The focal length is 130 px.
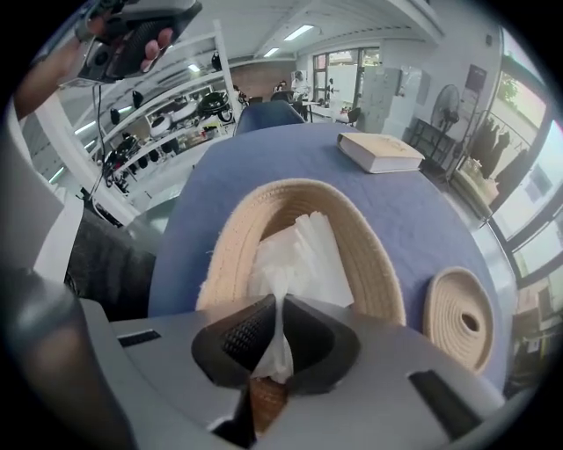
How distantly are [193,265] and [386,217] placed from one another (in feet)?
1.053

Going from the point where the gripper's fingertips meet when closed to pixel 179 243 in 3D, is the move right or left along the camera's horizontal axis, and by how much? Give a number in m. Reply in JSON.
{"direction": "left", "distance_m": 0.174}

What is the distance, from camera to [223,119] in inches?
41.10

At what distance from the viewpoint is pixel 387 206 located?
20.2cm

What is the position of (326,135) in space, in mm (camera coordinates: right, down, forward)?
(156, -318, 388)

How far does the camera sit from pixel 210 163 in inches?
14.32

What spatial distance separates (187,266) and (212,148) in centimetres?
49.1

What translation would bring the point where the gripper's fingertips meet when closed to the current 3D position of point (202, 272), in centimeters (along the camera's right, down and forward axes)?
(-10.5, 1.0, 6.2)

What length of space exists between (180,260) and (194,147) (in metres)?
2.250

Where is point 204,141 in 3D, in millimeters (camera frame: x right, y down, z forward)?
(-1179, -1328, 1655)

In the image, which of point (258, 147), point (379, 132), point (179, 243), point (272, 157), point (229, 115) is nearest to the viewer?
point (179, 243)

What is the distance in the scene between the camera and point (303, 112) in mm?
2998

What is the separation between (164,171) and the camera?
1.513 meters

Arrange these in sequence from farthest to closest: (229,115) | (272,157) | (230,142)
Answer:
(229,115), (230,142), (272,157)

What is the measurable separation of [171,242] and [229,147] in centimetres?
39.0

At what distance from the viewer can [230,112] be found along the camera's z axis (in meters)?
1.030

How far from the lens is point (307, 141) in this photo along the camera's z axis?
0.367m

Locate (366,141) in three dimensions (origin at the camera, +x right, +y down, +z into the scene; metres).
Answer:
(0.221, -0.227, 0.273)

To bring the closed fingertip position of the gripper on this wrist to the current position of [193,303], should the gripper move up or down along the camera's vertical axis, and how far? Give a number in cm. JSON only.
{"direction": "down", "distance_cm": 4.8}

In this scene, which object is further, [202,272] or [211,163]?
[211,163]

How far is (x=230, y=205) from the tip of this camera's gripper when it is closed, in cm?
19.1

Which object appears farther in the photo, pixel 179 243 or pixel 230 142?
pixel 230 142

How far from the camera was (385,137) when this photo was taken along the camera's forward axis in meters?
0.295

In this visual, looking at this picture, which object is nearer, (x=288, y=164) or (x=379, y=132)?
(x=288, y=164)

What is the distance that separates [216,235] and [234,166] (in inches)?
8.69

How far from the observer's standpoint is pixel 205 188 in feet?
0.946

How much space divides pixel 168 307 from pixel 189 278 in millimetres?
56
